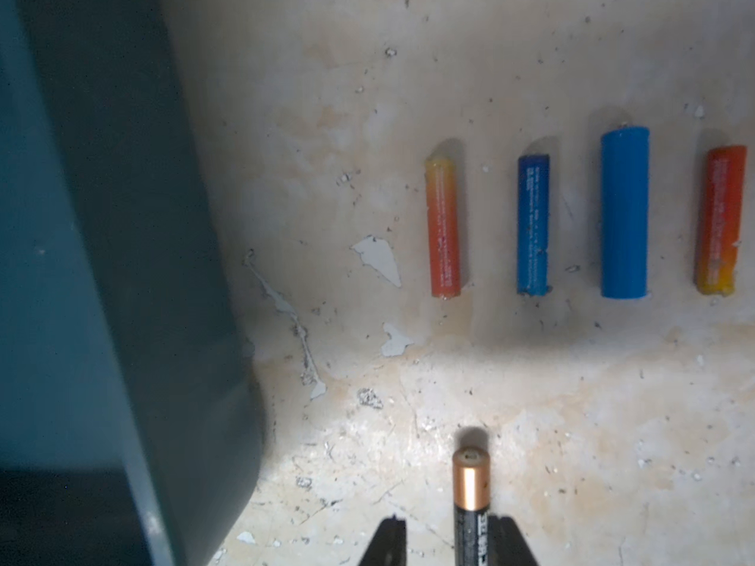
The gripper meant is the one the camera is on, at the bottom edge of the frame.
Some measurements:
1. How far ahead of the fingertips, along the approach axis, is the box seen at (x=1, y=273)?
approximately 77 millimeters
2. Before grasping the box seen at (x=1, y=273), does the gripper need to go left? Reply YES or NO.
YES
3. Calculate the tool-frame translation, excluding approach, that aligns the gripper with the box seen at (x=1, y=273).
162 millimeters left, 34 millimeters up
